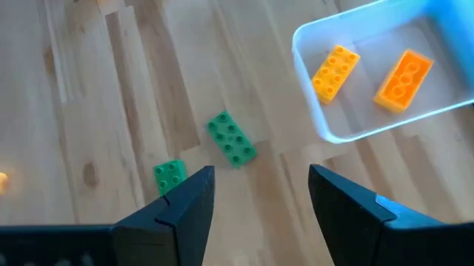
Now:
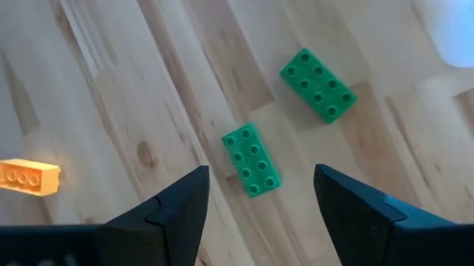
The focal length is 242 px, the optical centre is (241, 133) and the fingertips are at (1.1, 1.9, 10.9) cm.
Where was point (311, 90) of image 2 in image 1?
[224, 141]
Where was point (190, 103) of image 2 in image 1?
[137, 137]
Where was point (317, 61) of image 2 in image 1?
[231, 121]
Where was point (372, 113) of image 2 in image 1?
[270, 164]
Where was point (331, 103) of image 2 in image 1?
[236, 153]
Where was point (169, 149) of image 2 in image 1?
[111, 172]
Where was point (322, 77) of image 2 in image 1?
[233, 132]
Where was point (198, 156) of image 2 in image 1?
[133, 180]
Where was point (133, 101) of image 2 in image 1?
[90, 129]
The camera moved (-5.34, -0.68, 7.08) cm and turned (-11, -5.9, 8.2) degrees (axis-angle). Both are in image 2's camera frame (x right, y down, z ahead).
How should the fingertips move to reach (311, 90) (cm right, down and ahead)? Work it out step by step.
In image 1: (224, 141)
Lens distortion: small
Without the rotation = (224, 141) rotated by (11, 5.9, -8.2) degrees = (247, 95)
Shift in x = 247 − 311 = -64 px
Pixels from centre = 247 − 241 = 6 px
Depth = (focal length × move right − pixels from centre × move ahead) ÷ shift = (242 × (-5.34) − 6 × 7.08) ÷ (-64) = (-1292.28 − 42.48) ÷ (-64) = -1334.76 ÷ (-64) = 20.9 cm
Right of the camera = (x − centre x) × depth ÷ focal length = (311 − 241) × 20.9 ÷ 242 = 6.0 cm
Down from the camera = (y − centre y) × depth ÷ focal length = (90 − 133) × 20.9 ÷ 242 = -3.7 cm
From the fingertips = (right, down, depth) − fingertips = (6.0, -3.7, 20.9) − (1.1, 1.9, 10.9) = (4.9, -5.6, 10.0) cm
Between the fingers? no
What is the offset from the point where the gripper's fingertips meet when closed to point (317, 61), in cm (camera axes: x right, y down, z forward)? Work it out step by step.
In image 1: (231, 121)
Lens distortion: small
Without the rotation = (231, 121) rotated by (11, 5.9, -8.2) degrees = (251, 73)
Shift in x = 251 − 317 = -66 px
Pixels from centre = 251 − 241 = 10 px
Depth = (focal length × move right − pixels from centre × move ahead) ÷ shift = (242 × (-5.34) − 10 × 7.08) ÷ (-66) = (-1292.28 − 70.8) ÷ (-66) = -1363.08 ÷ (-66) = 20.7 cm
Right of the camera = (x − centre x) × depth ÷ focal length = (317 − 241) × 20.7 ÷ 242 = 6.5 cm
Down from the camera = (y − centre y) × depth ÷ focal length = (61 − 133) × 20.7 ÷ 242 = -6.2 cm
From the fingertips = (right, down, depth) − fingertips = (6.5, -6.2, 20.7) − (1.1, 1.9, 10.9) = (5.4, -8.1, 9.8) cm
Between the fingers? no
